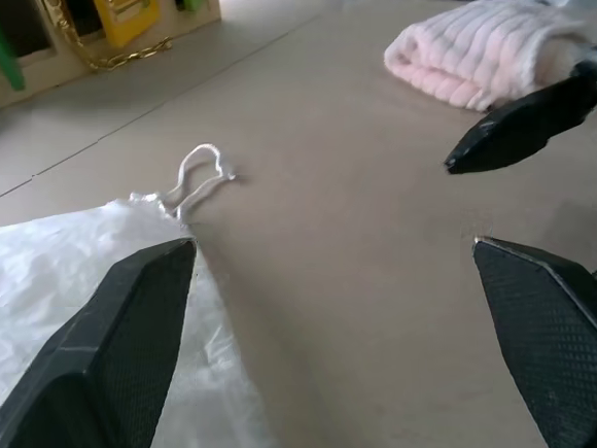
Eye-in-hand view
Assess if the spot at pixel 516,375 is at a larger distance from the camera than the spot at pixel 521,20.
no
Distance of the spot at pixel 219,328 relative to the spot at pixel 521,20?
11.2 inches
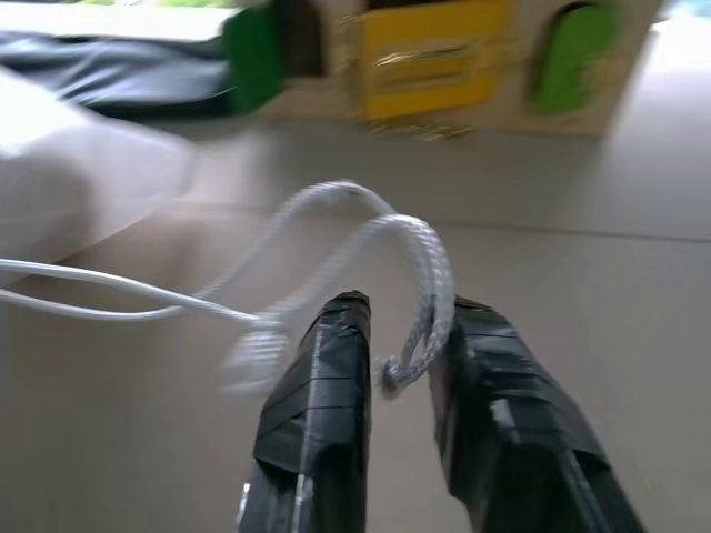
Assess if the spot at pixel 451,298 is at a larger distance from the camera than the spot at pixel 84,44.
no
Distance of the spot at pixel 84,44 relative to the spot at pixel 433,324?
16.8 inches
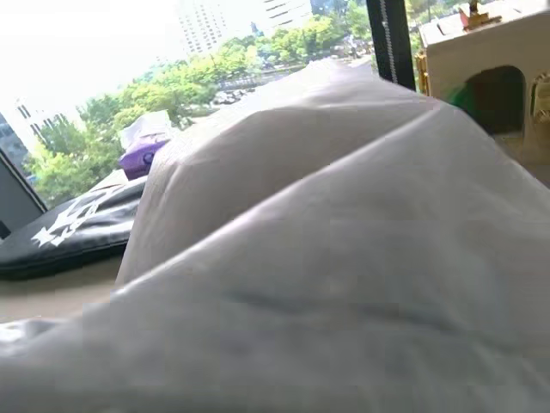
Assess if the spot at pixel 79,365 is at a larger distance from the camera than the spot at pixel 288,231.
no
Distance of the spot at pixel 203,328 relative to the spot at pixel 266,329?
0.6 inches
